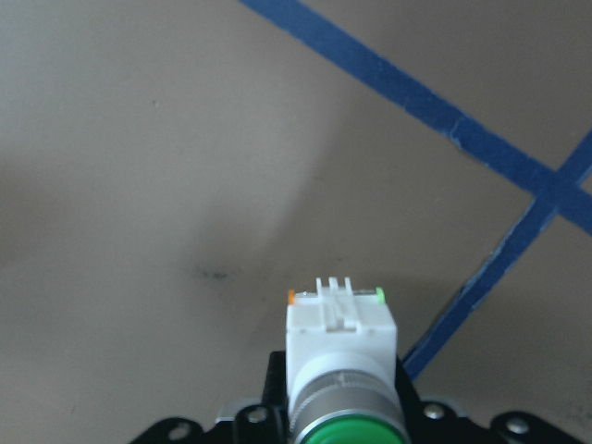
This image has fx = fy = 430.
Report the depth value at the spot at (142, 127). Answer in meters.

0.148 meters

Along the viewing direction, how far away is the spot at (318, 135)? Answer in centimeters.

14.6 centimeters

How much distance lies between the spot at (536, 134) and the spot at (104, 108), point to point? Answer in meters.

0.147 meters

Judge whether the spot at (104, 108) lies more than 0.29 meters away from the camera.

no

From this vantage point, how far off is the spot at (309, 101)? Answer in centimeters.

14.3 centimeters

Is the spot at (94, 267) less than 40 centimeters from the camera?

yes

